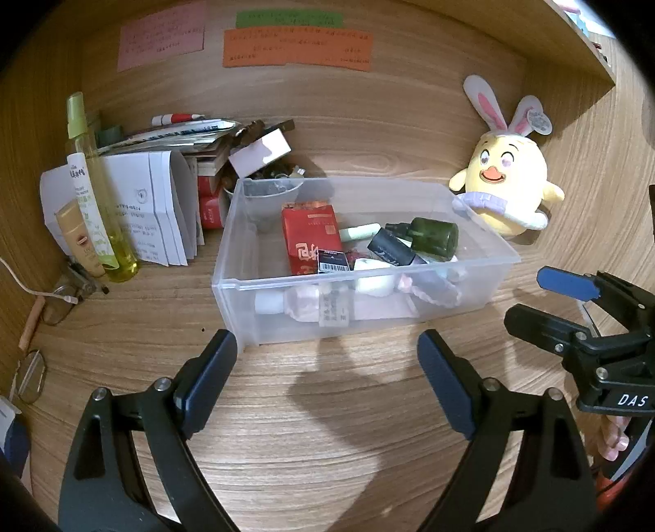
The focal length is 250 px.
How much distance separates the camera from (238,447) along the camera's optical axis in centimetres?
12.7

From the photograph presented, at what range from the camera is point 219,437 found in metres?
0.13

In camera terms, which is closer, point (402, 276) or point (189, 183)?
point (402, 276)

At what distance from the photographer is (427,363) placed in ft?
0.32

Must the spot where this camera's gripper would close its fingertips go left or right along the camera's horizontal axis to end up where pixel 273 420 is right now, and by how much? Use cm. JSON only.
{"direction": "left", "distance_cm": 3.7}

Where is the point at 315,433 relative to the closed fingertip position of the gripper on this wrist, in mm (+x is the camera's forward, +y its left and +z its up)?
(11, 8, -79)

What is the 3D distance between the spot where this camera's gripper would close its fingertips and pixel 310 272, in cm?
10.9

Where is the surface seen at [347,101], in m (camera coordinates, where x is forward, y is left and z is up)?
(0.313, -0.030, 0.239)

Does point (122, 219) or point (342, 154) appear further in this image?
point (342, 154)

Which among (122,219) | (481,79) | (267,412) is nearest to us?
(267,412)

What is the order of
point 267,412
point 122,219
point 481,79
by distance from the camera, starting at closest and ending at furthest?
point 267,412, point 122,219, point 481,79

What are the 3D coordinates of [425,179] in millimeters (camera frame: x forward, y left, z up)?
(415, -179, 156)

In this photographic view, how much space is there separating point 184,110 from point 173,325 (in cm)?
29.6

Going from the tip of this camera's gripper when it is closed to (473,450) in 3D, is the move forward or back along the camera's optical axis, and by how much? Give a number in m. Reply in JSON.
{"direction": "back", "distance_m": 0.090}

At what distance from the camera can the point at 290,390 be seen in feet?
0.55

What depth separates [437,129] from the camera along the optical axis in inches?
13.97

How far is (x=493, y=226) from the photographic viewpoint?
0.33m

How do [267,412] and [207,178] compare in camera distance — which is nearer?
[267,412]

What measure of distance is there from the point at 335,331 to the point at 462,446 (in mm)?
140

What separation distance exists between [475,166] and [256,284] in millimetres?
393

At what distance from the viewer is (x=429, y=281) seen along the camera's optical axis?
6.80 inches

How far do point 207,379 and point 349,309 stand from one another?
118mm

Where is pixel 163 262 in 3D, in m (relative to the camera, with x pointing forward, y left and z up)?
(0.247, 0.189, 0.003)

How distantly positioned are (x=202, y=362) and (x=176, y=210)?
190mm

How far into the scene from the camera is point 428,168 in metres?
0.40

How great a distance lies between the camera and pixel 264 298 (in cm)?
14.8

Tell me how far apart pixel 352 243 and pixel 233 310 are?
18.7 centimetres
